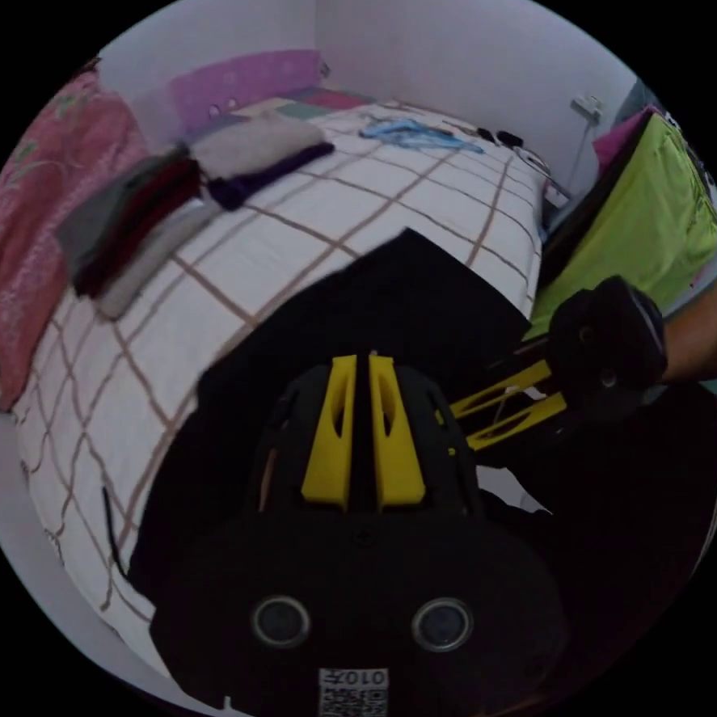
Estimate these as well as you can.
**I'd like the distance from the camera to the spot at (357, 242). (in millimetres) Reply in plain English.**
Maybe 406 mm.

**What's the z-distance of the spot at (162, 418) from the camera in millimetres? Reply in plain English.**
Around 270 mm.

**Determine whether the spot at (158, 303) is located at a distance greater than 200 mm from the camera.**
Yep

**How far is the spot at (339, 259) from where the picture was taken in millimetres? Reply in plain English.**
That's 388 mm.

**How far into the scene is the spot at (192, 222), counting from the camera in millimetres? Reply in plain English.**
Somewhere near 380 mm.

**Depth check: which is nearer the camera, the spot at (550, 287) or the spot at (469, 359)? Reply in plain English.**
That's the spot at (469, 359).

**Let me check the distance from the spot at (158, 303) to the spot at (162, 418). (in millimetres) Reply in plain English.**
240 mm

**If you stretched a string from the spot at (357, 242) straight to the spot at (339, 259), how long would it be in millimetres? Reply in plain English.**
~57 mm

